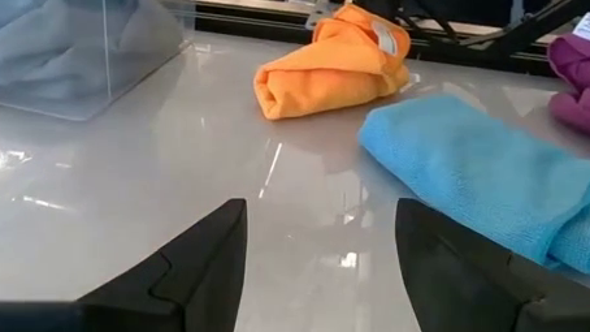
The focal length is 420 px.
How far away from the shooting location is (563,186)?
0.821ft

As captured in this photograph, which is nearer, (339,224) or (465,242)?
(465,242)

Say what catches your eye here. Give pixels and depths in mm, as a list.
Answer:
- grey towel (33,39): 291 mm

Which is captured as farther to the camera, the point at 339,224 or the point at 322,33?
the point at 322,33

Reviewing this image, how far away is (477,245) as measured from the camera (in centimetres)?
8.0

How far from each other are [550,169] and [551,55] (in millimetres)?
211

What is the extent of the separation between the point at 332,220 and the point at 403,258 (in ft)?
0.523

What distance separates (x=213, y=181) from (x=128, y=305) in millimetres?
230

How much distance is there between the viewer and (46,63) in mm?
303

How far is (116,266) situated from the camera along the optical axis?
0.721 ft

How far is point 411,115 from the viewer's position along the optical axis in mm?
310

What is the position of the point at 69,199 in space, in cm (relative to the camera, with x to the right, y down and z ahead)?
(-13.9, 2.1, 25.7)

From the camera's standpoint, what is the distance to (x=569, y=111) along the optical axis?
36.6 centimetres

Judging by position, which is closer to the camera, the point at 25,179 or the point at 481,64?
the point at 25,179

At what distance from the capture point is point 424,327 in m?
0.092

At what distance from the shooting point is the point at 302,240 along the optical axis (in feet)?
0.805

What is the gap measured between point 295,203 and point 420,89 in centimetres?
22.2

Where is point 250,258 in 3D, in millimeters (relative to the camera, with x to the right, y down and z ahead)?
(-25, 50, 232)
